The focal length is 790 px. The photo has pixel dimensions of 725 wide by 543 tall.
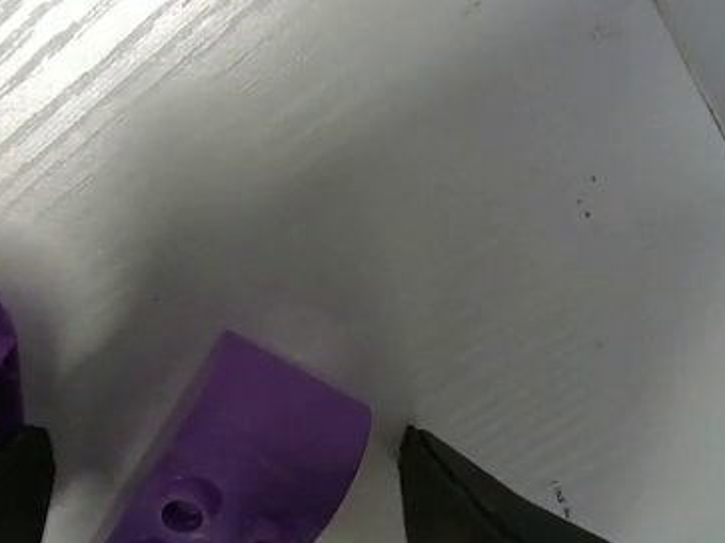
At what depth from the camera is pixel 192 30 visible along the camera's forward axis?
121 millimetres

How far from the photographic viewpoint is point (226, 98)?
12.5cm

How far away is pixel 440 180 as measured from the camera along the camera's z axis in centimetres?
13.1

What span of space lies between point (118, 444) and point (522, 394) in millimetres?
78

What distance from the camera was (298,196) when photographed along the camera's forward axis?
0.131m

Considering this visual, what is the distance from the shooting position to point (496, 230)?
0.443 feet

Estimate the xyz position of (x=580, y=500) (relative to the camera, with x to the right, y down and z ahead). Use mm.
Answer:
(43, 45, 157)

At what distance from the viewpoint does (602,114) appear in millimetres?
129

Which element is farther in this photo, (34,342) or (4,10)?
(34,342)

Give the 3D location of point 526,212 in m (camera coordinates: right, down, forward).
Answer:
(0.026, -0.009, 0.134)

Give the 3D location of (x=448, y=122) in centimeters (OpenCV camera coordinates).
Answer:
(1.3, -2.3, 12.8)

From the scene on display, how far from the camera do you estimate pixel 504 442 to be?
0.151m

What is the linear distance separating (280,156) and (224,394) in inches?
1.59

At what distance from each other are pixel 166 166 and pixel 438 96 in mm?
44

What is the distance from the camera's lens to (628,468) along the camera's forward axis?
0.507 feet

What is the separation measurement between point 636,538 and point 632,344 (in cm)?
4.5

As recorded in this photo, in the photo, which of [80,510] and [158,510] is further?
[80,510]

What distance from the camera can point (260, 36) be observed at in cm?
12.2

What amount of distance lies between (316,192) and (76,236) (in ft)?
0.138

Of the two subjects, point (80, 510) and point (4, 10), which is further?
point (80, 510)
